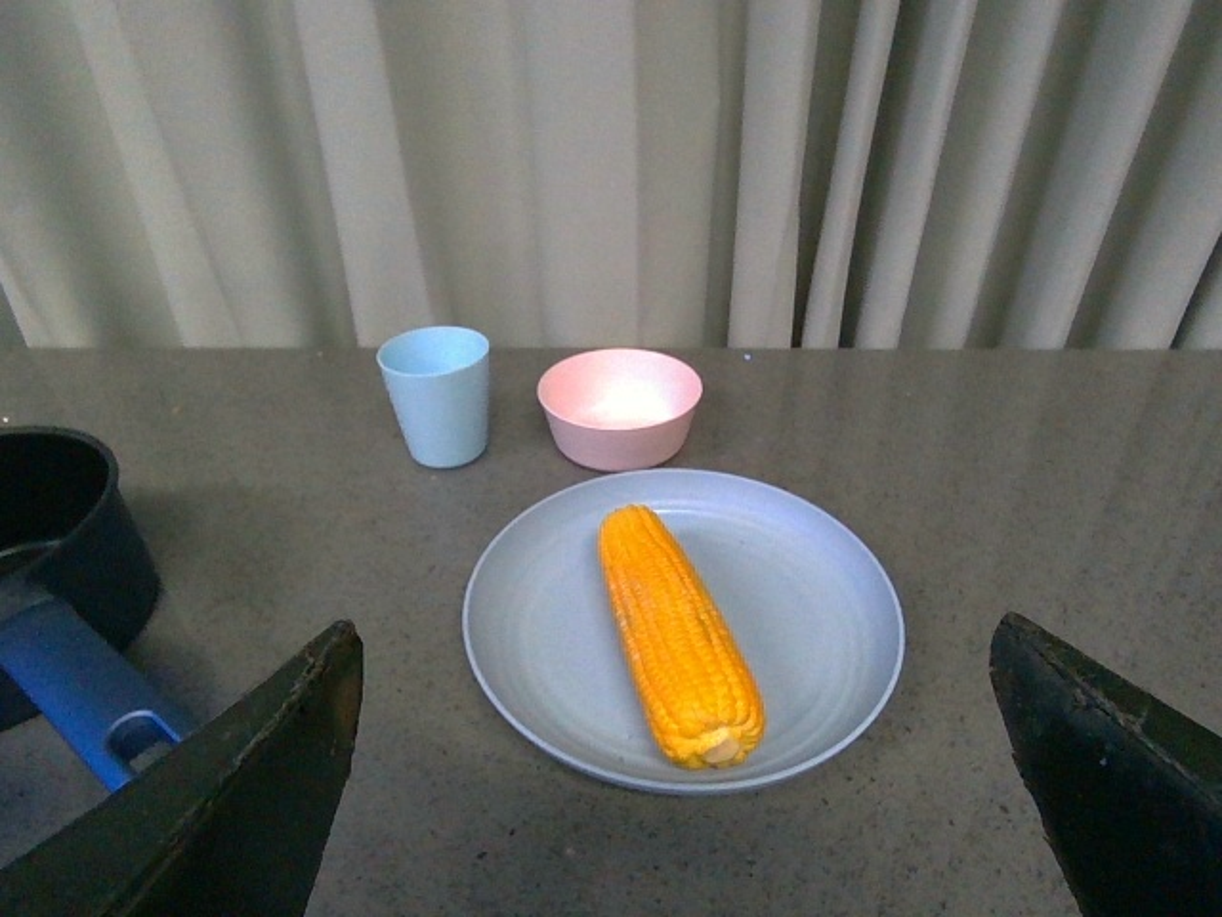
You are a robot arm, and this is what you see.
In a left-right mirrored copy of this photo, which side shows the plate located at 804,593, left or right?
Answer:
Left
If you stood in front of the camera looking at it, would the plate located at 804,593 be on your left?
Answer:
Yes
